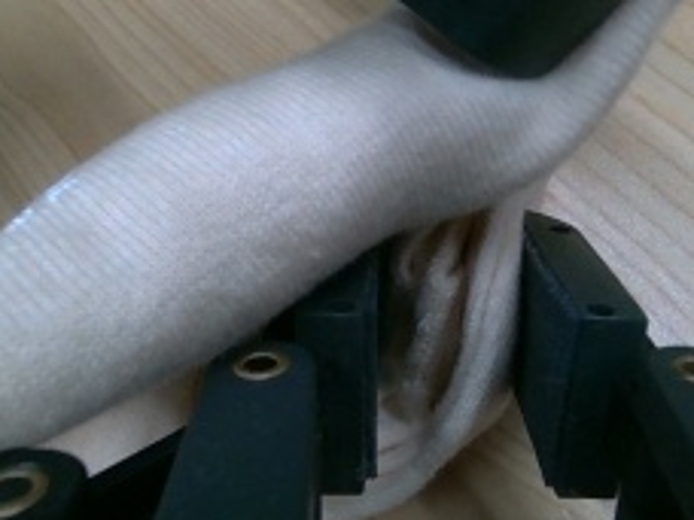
nearest pick (the point at (543,132), the point at (579,190)): the point at (543,132)
nearest pick (the point at (406,421), the point at (336,147)): the point at (336,147)
nearest pick (the point at (394,305), the point at (628,314)): the point at (628,314)
the point at (394,305) to the point at (628,314) straight line: 3.0 centimeters
the point at (254,129) depth (from camera): 6.6 centimeters
true distance the point at (254,129) to the point at (336,147): 1.0 centimeters
